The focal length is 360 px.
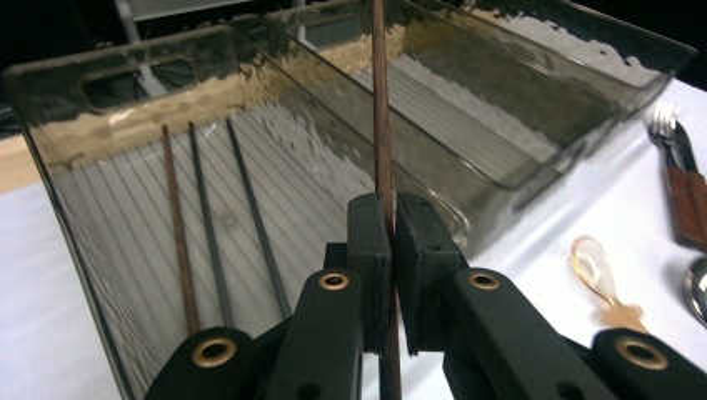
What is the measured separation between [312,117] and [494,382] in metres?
0.225

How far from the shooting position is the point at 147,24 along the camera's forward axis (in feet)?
4.406

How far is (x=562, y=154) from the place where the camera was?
23.0 centimetres

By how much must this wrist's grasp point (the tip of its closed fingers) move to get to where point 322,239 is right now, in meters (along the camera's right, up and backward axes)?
(-0.031, -0.020, -0.140)

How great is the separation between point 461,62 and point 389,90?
7.8 centimetres

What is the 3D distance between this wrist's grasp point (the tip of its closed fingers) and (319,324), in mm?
58

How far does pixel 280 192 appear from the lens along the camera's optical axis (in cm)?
27.7

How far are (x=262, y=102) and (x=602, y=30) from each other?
380mm

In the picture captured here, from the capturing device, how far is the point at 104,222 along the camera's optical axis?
0.811ft

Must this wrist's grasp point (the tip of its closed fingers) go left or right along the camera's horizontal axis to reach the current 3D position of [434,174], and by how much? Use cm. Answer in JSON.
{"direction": "right", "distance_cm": 4.2}

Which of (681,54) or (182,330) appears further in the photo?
(681,54)

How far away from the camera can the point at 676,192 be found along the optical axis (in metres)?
0.312

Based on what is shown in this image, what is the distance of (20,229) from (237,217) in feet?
0.453

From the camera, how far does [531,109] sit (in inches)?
13.29

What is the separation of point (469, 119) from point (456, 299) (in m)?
0.331

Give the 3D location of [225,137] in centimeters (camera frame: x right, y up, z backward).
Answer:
(-11.0, 5.4, -31.3)

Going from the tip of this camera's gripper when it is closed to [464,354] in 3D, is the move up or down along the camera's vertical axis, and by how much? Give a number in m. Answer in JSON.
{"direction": "down", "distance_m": 0.021}

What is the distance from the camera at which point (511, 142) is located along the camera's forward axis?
1.147ft

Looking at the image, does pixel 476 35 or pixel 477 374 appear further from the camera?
pixel 476 35

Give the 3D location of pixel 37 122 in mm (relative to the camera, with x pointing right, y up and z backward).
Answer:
(-213, 52, -242)

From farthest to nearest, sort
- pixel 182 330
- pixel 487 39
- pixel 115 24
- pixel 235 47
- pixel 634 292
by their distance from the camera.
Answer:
pixel 115 24, pixel 487 39, pixel 235 47, pixel 634 292, pixel 182 330

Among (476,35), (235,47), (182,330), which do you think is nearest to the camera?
(182,330)

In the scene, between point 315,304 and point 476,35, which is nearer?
point 315,304

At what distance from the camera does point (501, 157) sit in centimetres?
33.4

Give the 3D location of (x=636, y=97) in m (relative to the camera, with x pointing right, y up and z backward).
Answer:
(0.231, 0.084, -0.293)

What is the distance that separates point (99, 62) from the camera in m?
0.250

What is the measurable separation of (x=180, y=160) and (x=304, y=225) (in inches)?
4.68
